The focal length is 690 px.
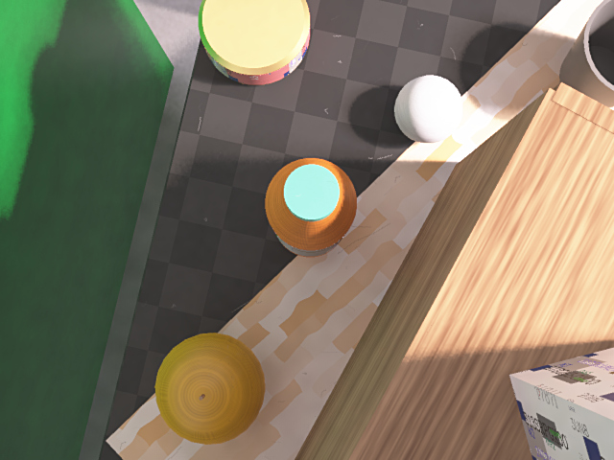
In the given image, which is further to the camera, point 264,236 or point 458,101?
point 264,236

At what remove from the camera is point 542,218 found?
0.328 m

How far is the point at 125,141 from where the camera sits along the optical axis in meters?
1.094

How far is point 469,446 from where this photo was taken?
0.319 metres

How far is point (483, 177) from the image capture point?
38.1 centimetres

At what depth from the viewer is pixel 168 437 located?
526 mm

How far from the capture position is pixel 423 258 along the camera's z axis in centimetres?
43.6

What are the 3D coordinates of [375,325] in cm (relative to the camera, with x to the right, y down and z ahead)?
(4.9, 6.8, 48.7)

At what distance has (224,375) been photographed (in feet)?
1.516

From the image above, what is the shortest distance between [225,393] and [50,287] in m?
0.538

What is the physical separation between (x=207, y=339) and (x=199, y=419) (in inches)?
2.14

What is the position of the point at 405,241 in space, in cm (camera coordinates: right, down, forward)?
(7.7, 0.9, 53.8)

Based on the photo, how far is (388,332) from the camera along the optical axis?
413mm

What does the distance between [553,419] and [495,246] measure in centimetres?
8.7

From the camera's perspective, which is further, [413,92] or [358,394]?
[413,92]

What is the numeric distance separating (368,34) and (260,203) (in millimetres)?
162

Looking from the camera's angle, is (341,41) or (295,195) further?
(341,41)
